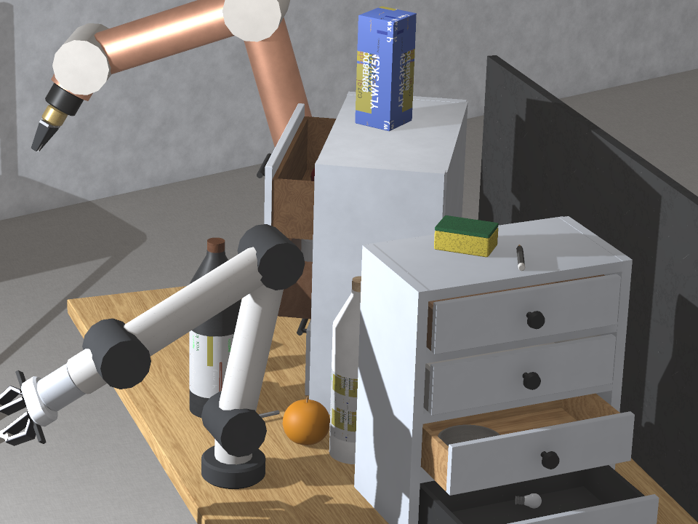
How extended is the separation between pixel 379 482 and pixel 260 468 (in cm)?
21.1

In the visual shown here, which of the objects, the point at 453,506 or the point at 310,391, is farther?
the point at 310,391

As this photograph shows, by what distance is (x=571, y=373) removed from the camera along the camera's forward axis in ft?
11.194

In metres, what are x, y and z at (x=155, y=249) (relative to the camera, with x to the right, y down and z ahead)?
(-0.554, -0.034, 6.347)

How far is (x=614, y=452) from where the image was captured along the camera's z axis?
3412 millimetres

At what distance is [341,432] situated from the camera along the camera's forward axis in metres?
3.637

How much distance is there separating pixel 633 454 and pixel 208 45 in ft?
10.287

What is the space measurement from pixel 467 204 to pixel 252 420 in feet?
10.843

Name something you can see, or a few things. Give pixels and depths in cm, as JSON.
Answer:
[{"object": "pencil", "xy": [520, 257], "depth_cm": 336.5}, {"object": "box", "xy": [385, 68], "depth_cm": 378.4}]

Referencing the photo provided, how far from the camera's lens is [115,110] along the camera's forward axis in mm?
6647

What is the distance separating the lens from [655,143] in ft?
24.094

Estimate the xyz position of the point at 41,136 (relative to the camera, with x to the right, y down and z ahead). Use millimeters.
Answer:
(-593, -242, 4276)

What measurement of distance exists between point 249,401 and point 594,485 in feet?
1.851

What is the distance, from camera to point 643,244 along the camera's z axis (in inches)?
151.00

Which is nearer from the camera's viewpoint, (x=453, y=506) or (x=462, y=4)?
(x=453, y=506)

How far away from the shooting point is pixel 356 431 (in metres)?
3.539

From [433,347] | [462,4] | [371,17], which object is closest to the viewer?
[433,347]

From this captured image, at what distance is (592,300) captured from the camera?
337.9cm
